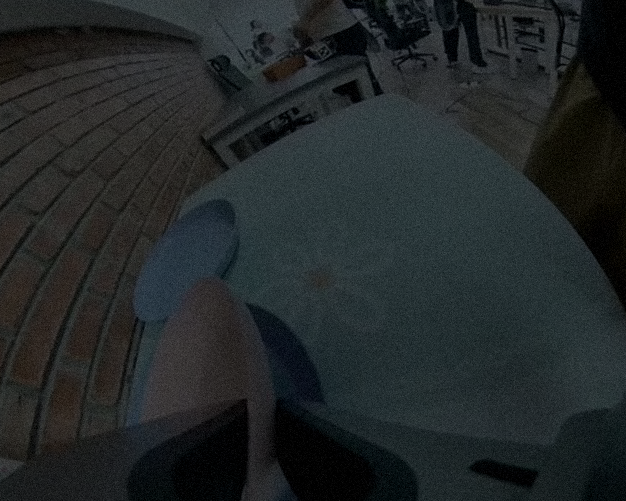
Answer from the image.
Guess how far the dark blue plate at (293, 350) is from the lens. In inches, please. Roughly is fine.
~8 inches
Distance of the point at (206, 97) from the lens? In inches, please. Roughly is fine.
~52 inches
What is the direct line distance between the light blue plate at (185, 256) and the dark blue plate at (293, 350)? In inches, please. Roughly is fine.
~12 inches
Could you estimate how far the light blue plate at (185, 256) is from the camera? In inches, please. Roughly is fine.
~15 inches
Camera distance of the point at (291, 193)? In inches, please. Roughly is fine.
~15 inches
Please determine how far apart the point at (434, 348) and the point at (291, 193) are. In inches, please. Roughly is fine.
~12 inches
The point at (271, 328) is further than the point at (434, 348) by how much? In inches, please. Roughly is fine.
~2 inches
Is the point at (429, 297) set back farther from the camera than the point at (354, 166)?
nope
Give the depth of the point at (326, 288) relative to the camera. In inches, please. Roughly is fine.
~9 inches
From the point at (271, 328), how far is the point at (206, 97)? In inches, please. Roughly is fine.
~69 inches
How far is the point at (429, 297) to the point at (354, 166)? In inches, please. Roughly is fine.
~9 inches
